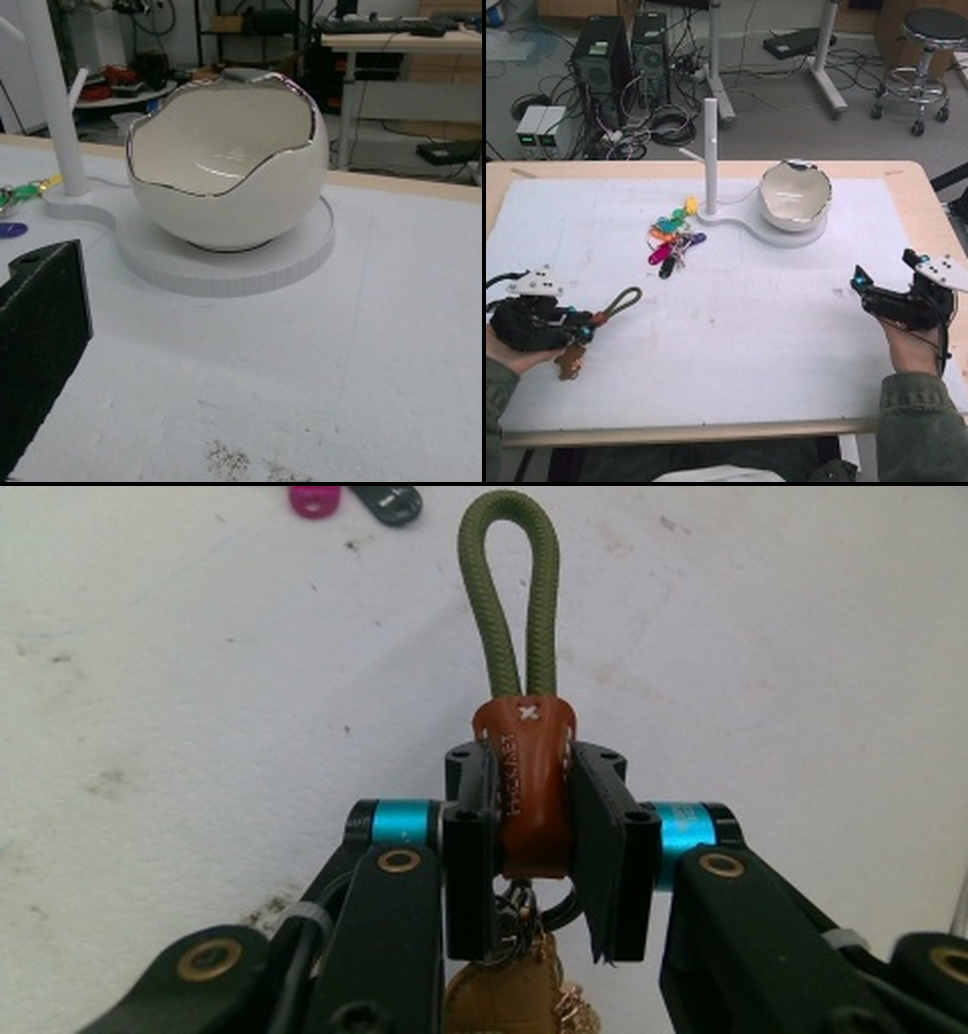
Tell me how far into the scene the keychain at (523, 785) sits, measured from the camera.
The keychain at (523, 785) sits about 10.2 centimetres away.

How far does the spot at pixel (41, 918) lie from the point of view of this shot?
It's about 13.8 centimetres away.

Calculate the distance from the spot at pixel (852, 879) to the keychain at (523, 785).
It comes to 13.6 centimetres.

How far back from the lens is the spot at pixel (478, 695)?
It's about 18.2 centimetres away.

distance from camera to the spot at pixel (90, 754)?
It's 16.0 centimetres away.

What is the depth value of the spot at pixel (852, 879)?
16.4 centimetres or so.

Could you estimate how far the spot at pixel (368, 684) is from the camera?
The depth is 18.0 centimetres.

